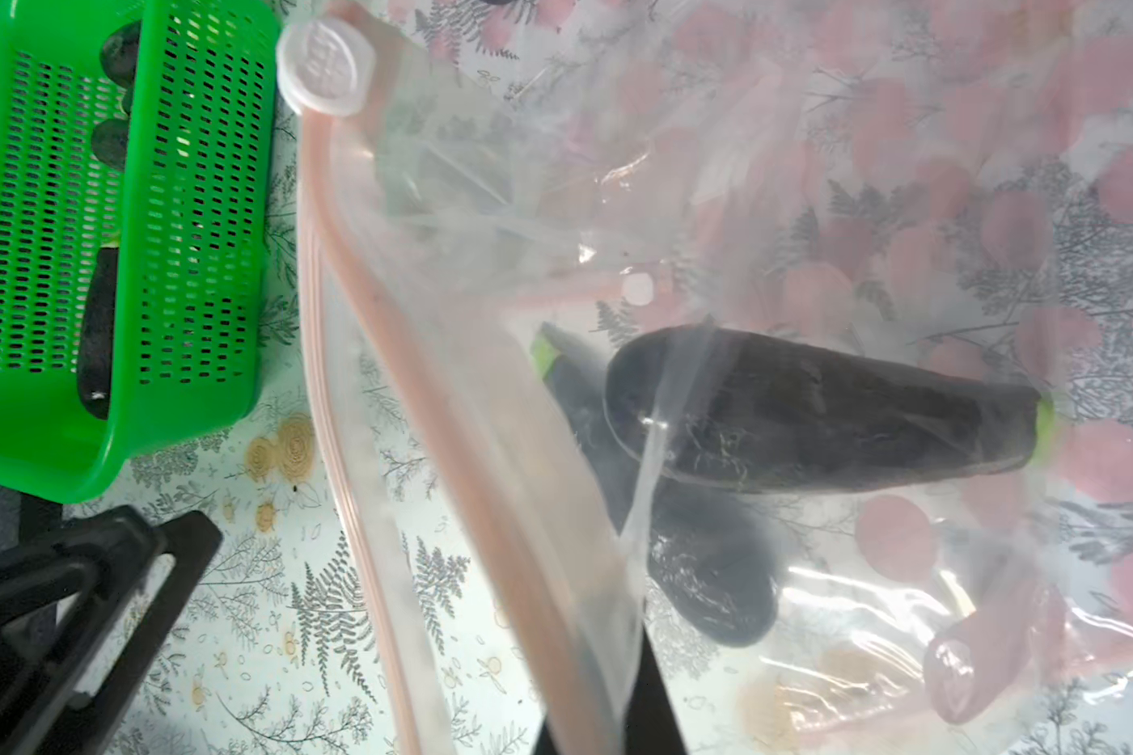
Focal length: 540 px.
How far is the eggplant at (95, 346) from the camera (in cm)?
42.7
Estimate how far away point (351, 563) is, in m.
0.344
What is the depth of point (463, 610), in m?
0.304
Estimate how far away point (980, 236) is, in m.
0.211
